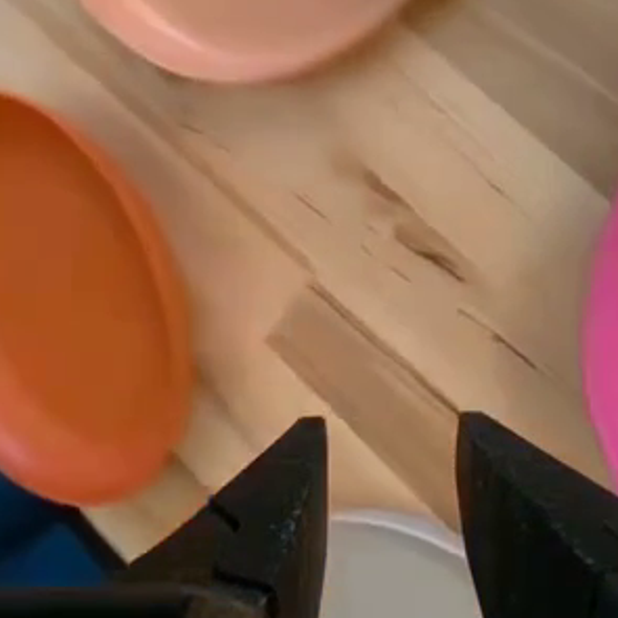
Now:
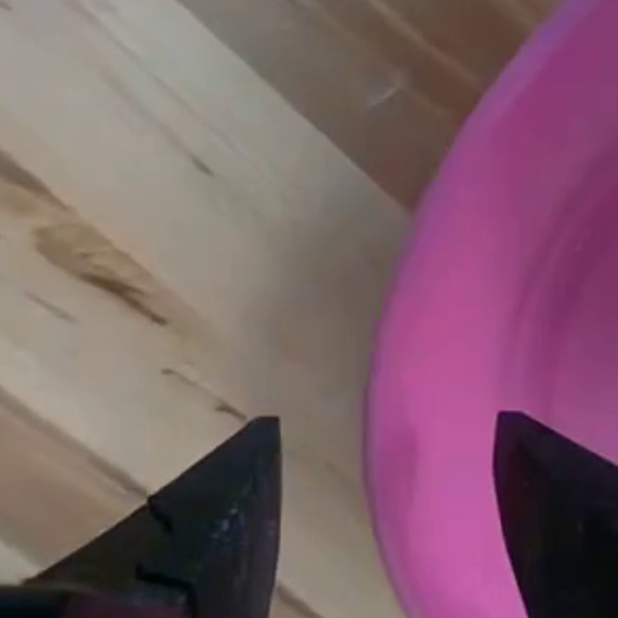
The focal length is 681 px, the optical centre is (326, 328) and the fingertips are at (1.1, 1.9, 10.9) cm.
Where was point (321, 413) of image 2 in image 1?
[557, 340]
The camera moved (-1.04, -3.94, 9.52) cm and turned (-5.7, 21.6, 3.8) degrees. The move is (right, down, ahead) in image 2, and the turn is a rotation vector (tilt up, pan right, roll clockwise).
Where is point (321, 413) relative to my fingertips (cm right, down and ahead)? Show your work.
Match in image 1: (557, 340)
Lens distortion: small
Without the rotation = (557, 340) rotated by (5.7, -21.6, -3.8) degrees = (290, 266)
Shift in y = 266 - 413 = -147 px
Pixels from centre = 266 - 328 = -62 px
Depth = (focal length × move down - pixels from centre × move ahead) / shift = (681 × (-3.94) - (-62) × 9.52) / (-147) = (-2683.14 - (-590.24)) / (-147) = -2092.9 / (-147) = 14.2 cm
Right of the camera = (x - centre x) × depth / focal length = (321 - 326) × 14.2 / 681 = -0.1 cm
Down from the camera = (y - centre y) × depth / focal length = (413 - 328) × 14.2 / 681 = 1.8 cm
Offset = (right, down, depth) - fingertips = (-0.1, 1.8, 14.2) - (1.1, 1.9, 10.9) = (-1.2, -0.1, 3.3) cm
Would closing now pinch that exact spot? no
